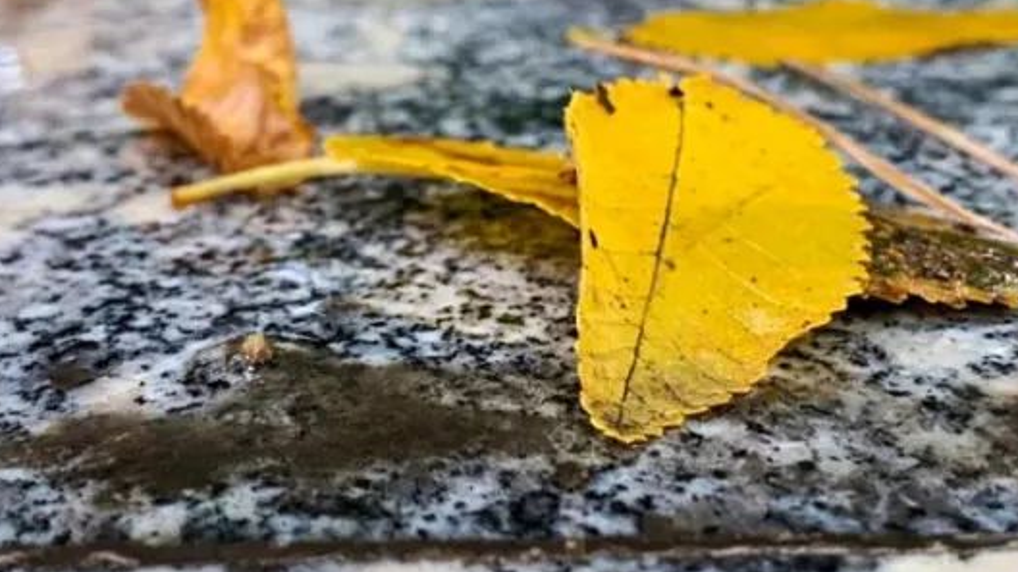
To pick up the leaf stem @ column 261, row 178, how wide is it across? Approx. 0.2 cm
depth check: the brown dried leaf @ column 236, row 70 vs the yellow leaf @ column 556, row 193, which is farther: The brown dried leaf
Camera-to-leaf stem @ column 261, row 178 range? Approx. 20.5 cm
